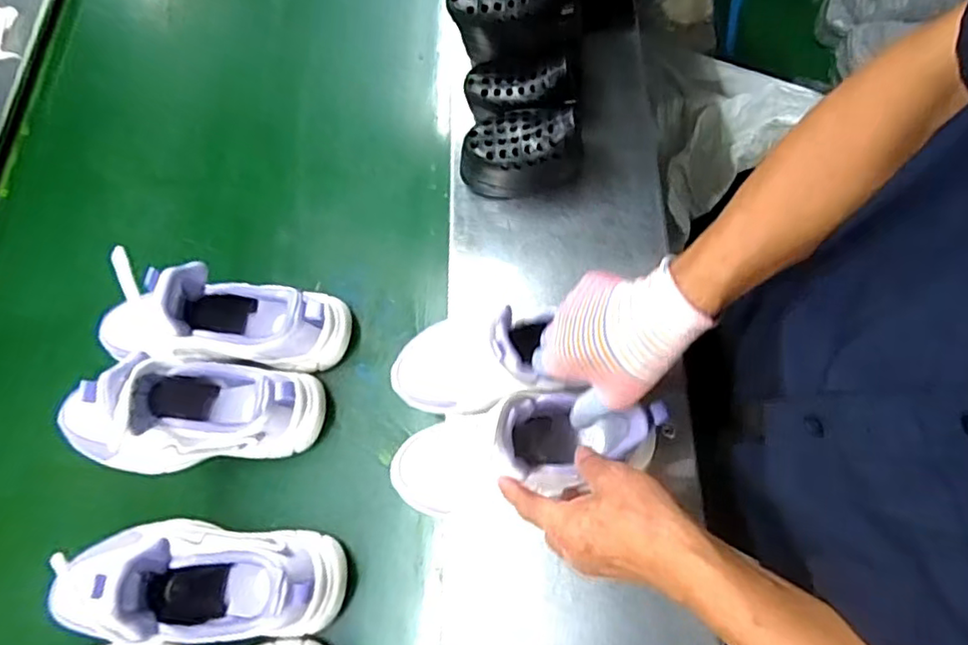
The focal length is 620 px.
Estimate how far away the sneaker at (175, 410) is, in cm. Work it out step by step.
Opposite edges: (57, 417), (327, 417)
True size across the line of sight ≈ 25.0 cm
Size in pixels = 327 - 57 = 270 px
Depth = focal length * true size / size in pixels = 620 * 25.0 / 270 = 57.4 cm
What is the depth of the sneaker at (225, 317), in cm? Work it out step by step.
Opposite edges: (108, 312), (348, 349)
True size across the line of sight ≈ 24.1 cm
Size in pixels = sqrt((348 - 108)^2 + (349 - 312)^2) = 243 px
Depth = focal length * true size / size in pixels = 620 * 24.1 / 243 = 61.5 cm
